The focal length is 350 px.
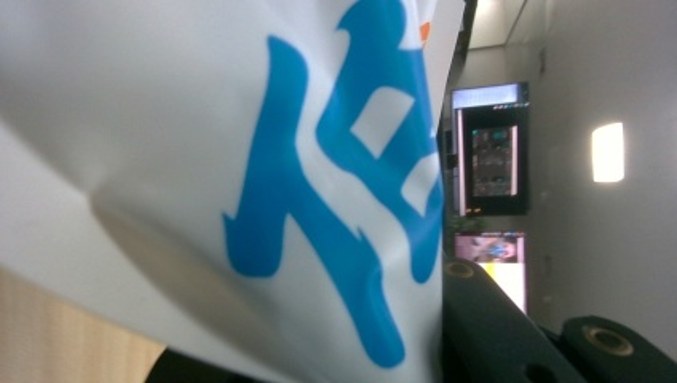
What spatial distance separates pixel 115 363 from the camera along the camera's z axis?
0.164 metres

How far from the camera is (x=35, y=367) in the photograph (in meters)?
0.133

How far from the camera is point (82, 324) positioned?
0.151 meters

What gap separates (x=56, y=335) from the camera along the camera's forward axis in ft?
0.460

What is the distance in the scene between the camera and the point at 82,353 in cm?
14.9

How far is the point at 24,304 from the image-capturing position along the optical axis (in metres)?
0.131

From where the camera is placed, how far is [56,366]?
5.50 inches

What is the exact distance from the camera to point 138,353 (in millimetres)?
175

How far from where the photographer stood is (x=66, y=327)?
144mm
